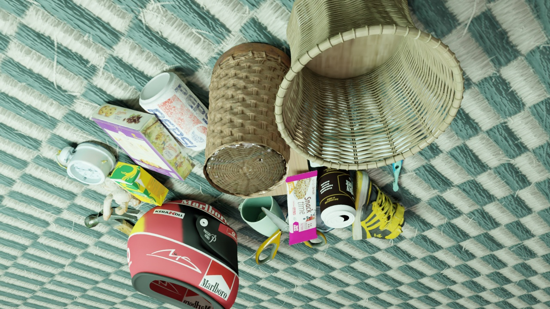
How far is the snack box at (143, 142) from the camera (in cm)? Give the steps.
Endpoints: (105, 103), (182, 180)
Actual size ≈ 19.9 cm
Size in pixels = √((182 - 105)² + (180 - 103)²) = 109 px
Focal length ≈ 390 px
Depth = focal length · actual size / size in pixels = 390 · 19.9 / 109 = 71.2 cm
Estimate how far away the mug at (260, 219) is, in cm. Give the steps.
Endpoints: (245, 198), (276, 230)
Actual size ≈ 10.6 cm
Size in pixels = √((276 - 245)² + (230 - 198)²) = 45 px
Depth = focal length · actual size / size in pixels = 390 · 10.6 / 45 = 91.9 cm
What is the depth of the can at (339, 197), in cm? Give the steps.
Endpoints: (333, 168), (339, 228)
Actual size ≈ 12.6 cm
Size in pixels = √((339 - 333)² + (228 - 168)²) = 60 px
Depth = focal length · actual size / size in pixels = 390 · 12.6 / 60 = 81.9 cm
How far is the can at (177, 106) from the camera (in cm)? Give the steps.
Endpoints: (142, 89), (205, 147)
Actual size ≈ 15.1 cm
Size in pixels = √((205 - 142)² + (147 - 89)²) = 86 px
Depth = focal length · actual size / size in pixels = 390 · 15.1 / 86 = 68.5 cm
